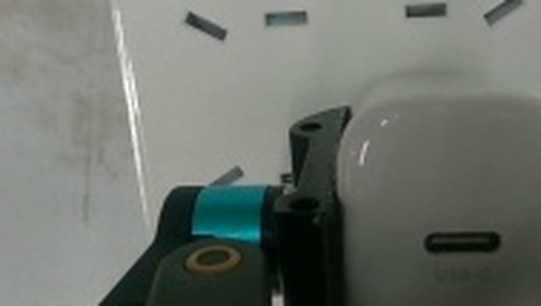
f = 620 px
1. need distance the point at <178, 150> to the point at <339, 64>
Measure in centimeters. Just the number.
3.4
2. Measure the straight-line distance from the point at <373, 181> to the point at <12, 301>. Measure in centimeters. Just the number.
11.4
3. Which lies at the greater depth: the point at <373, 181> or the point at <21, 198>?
point at <21, 198>
